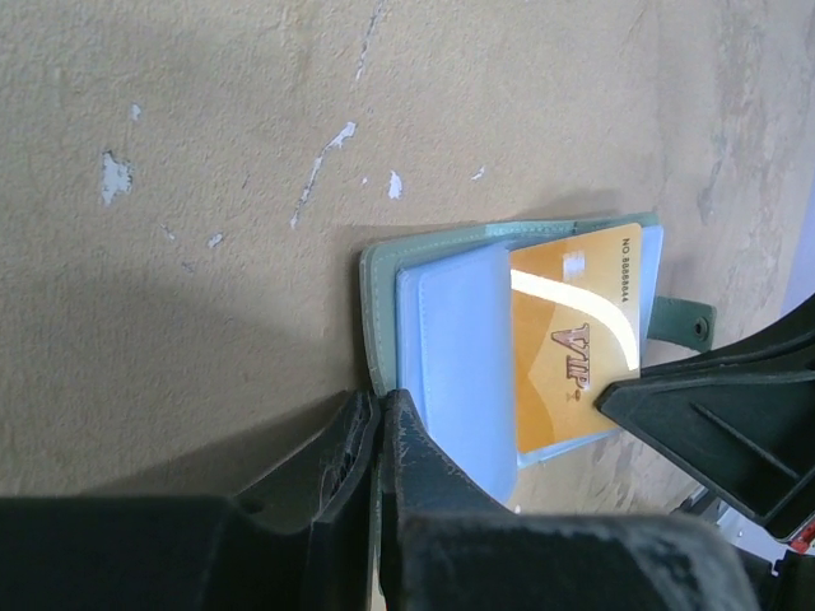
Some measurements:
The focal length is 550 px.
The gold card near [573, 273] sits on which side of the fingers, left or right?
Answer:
right
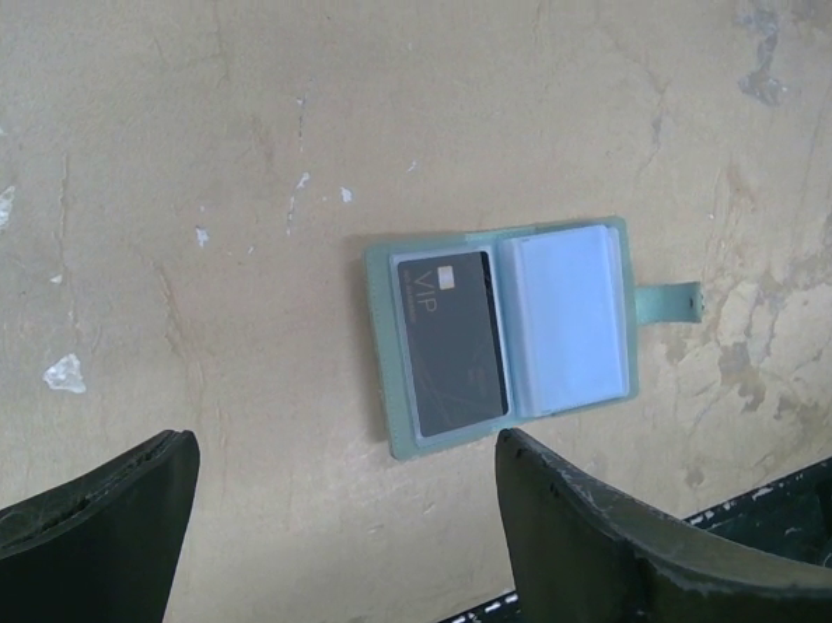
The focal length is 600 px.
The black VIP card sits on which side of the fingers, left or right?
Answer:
right
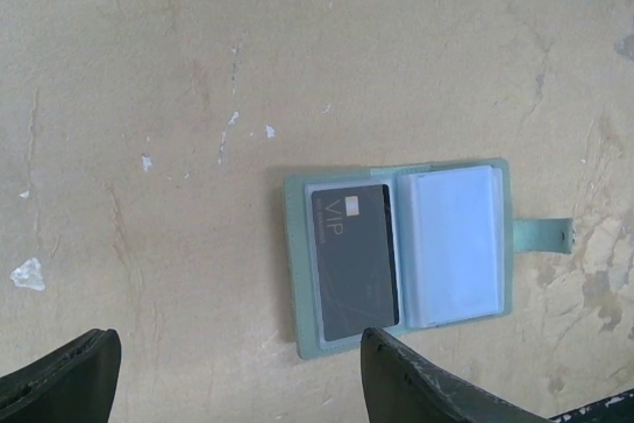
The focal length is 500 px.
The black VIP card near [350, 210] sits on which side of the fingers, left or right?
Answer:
right
